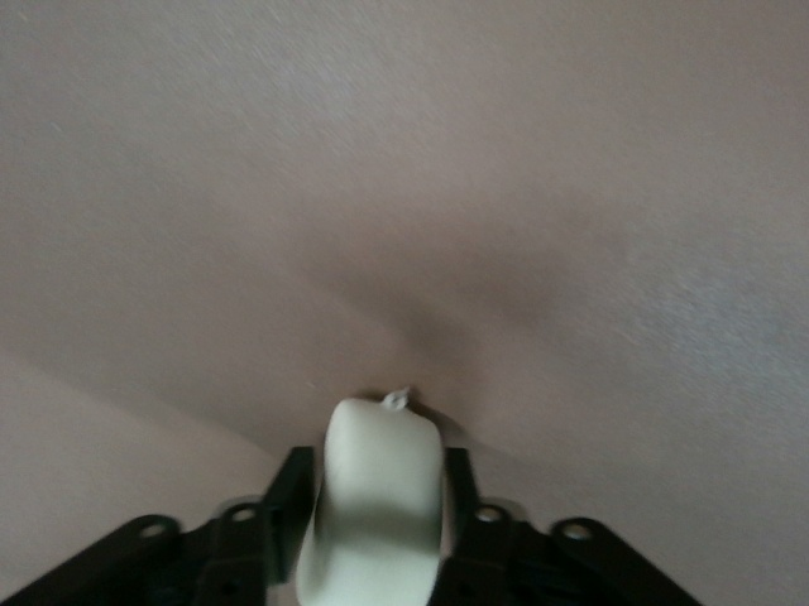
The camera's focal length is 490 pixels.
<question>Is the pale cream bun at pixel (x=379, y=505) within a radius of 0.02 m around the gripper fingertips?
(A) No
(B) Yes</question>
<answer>A</answer>
